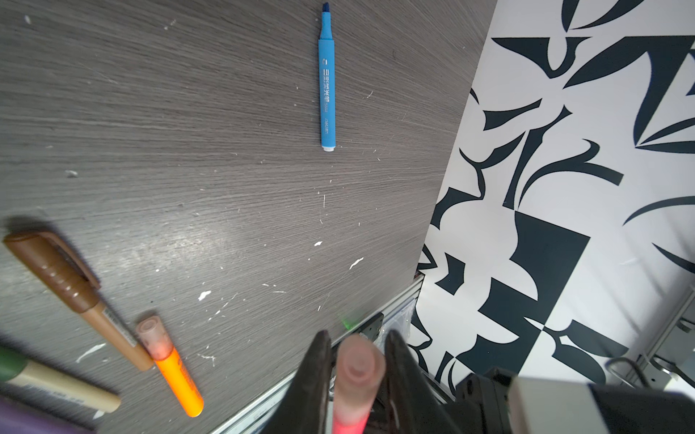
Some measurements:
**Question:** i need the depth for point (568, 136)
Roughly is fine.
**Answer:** 19 in

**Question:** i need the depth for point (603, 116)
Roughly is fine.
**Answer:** 17 in

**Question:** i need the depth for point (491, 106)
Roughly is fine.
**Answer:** 22 in

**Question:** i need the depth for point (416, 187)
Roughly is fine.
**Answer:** 19 in

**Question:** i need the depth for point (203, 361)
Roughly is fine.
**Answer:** 10 in

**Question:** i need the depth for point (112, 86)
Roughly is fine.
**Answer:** 6 in

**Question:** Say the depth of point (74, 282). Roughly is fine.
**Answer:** 6 in

